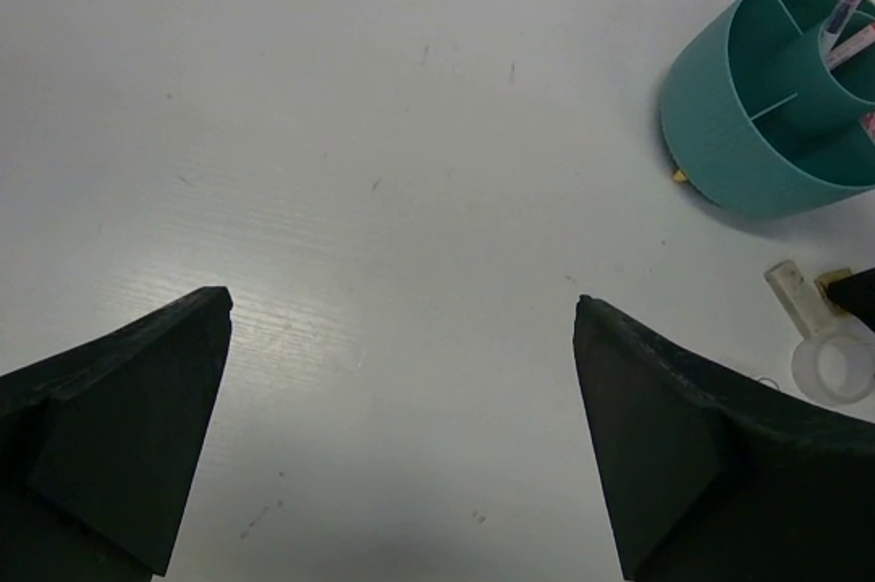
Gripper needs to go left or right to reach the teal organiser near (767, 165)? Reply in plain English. Right for the teal organiser near (767, 165).
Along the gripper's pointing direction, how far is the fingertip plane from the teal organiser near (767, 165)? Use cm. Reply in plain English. About 19.3 cm, forward only.
